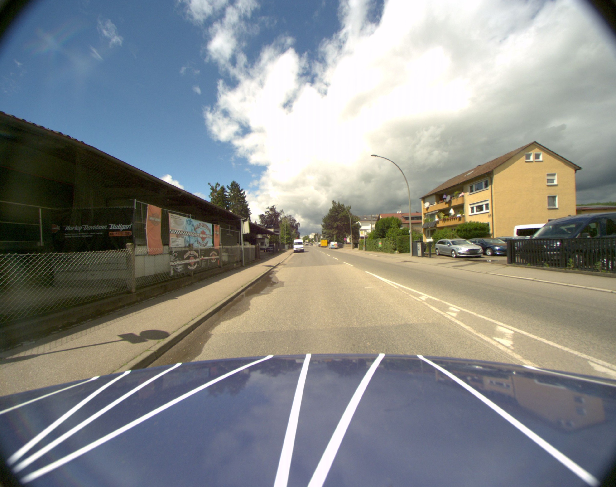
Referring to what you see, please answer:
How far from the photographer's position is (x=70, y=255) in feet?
21.1

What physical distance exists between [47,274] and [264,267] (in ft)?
33.4

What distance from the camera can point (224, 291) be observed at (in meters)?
7.72

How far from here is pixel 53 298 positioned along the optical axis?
20.1 ft

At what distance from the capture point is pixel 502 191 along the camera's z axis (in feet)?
82.1

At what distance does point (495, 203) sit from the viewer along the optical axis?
82.3 ft

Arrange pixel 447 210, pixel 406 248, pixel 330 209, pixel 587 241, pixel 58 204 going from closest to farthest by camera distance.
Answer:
1. pixel 587 241
2. pixel 58 204
3. pixel 406 248
4. pixel 447 210
5. pixel 330 209

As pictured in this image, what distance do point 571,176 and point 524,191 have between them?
5.95 metres

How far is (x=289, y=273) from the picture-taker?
1292 cm

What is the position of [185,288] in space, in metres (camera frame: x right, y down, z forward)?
(-4.48, 1.56, 7.85)

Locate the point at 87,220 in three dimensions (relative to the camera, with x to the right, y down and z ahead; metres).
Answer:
(-6.87, -0.78, 6.70)

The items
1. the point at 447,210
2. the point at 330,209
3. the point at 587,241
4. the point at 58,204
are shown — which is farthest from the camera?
the point at 330,209

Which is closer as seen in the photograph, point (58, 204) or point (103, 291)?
point (103, 291)

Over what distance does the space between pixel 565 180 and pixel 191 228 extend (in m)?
39.3

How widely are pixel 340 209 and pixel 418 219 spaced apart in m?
25.9

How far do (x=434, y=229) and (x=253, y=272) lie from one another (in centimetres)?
3709

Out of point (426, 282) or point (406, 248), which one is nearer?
point (426, 282)

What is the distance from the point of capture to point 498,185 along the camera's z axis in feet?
81.9

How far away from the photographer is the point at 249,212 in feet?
230

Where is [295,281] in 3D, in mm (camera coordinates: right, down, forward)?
(-611, 1630, 9935)

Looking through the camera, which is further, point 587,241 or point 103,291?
point 587,241

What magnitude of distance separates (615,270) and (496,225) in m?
21.2

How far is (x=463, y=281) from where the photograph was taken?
342 inches
